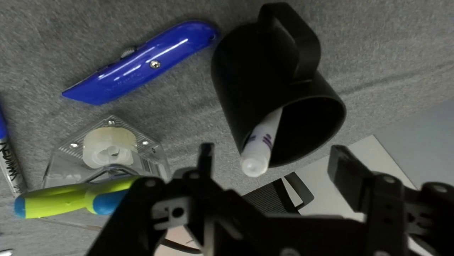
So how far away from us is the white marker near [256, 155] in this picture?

6.0 inches

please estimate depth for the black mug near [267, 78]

7.3 inches

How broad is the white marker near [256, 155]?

0.6 inches

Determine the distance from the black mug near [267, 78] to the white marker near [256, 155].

2.5 inches

